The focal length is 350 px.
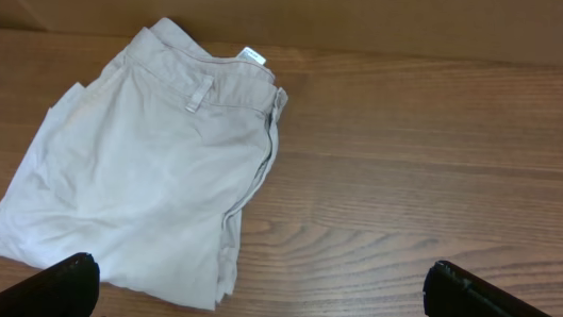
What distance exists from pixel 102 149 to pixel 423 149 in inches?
14.88

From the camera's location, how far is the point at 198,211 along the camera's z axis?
1.140 ft

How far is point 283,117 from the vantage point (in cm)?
45.0

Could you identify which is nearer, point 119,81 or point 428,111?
point 119,81

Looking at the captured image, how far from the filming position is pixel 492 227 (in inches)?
15.82

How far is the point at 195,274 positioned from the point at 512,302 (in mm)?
294

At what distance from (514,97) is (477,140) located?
3.63 inches

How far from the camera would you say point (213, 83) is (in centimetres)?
40.4

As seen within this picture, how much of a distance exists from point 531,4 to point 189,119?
40.4 centimetres

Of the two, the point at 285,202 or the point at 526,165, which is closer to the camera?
the point at 285,202

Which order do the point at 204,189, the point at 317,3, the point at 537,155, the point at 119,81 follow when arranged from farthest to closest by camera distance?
1. the point at 537,155
2. the point at 317,3
3. the point at 119,81
4. the point at 204,189

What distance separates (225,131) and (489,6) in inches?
13.03

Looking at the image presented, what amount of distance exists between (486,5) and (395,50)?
0.384ft

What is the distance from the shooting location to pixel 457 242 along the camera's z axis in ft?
1.292

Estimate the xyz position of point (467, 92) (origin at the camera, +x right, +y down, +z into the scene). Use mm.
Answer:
(251, -90, 474)

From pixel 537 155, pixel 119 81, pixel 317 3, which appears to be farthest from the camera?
pixel 537 155

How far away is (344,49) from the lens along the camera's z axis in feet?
1.604

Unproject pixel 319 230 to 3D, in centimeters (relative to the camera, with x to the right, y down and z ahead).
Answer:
(4.3, 8.1, 39.3)

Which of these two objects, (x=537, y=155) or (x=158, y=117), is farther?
(x=537, y=155)

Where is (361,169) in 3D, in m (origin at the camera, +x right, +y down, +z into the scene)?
(0.096, 0.013, 0.424)

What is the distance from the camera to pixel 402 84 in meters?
0.476

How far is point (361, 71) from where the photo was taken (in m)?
0.483

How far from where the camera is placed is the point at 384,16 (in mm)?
423
